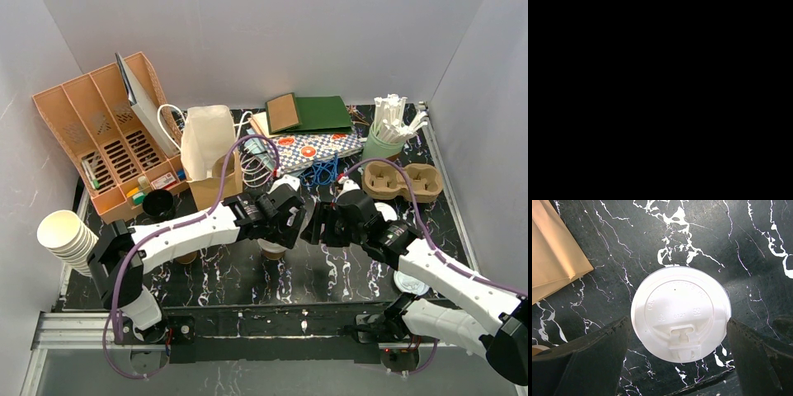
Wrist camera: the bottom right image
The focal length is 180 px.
Determine the left-right offset of the brown paper bag at [543, 253] from the fingertips. (in m) Reply in plain English.
The left/right displacement of the brown paper bag at [543, 253] relative to the tool tip is 0.126 meters left.
camera to the brown paper bag at [543, 253] distance pls
(in m) Reply in plain English.
The brown paper bag at [543, 253] sits 0.163 meters from the camera.
